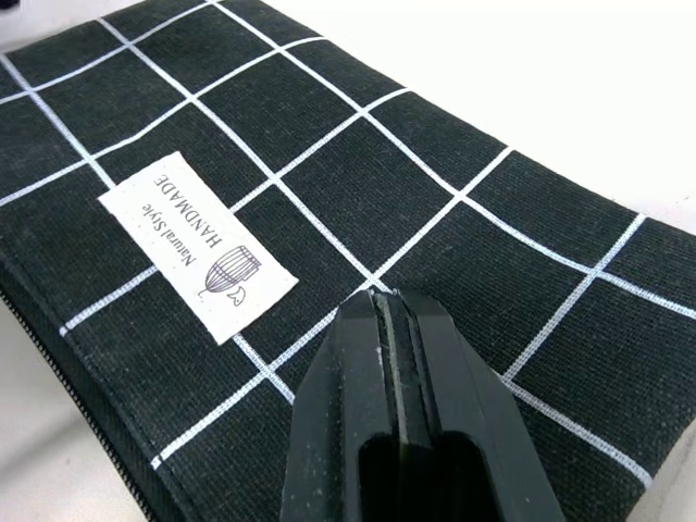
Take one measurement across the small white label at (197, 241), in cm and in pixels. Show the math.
Actual size ≈ 2.3 cm
Edge pixels: (161, 272), (231, 213)
Apparent size = sqrt((231 - 161)^2 + (272 - 213)^2) = 92 px
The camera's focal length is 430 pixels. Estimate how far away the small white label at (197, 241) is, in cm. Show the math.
Distance from the camera = focal length * actual size / apparent size = 430 * 2.3 / 92 = 10.7 cm
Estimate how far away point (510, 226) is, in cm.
10.9
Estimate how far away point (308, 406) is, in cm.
6.1
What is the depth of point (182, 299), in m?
0.101
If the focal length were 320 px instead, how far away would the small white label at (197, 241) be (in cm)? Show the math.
Distance from the camera = focal length * actual size / apparent size = 320 * 2.3 / 92 = 8.0 cm
